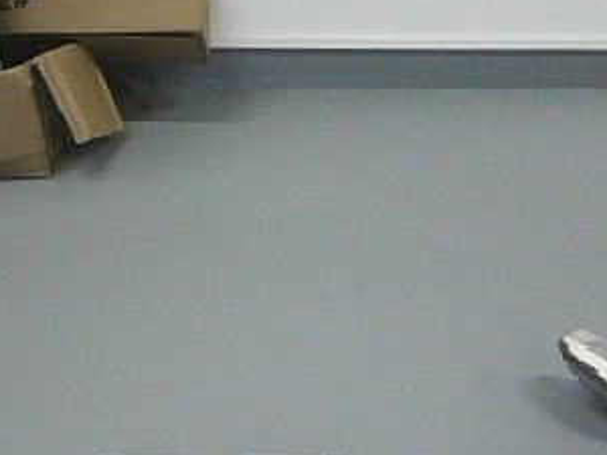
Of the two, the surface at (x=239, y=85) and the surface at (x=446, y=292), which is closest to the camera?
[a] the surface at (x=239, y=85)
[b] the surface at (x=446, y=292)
[b]
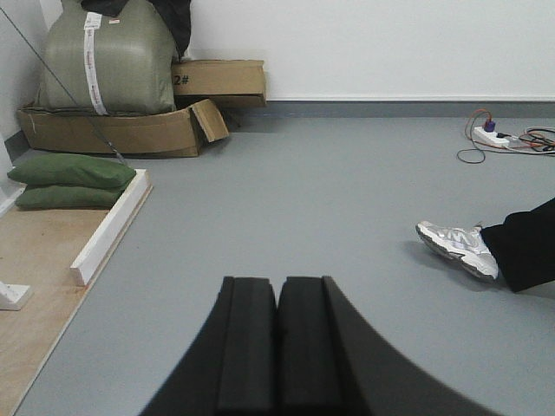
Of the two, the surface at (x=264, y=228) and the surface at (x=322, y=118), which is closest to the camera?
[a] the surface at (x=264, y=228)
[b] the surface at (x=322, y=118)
[a]
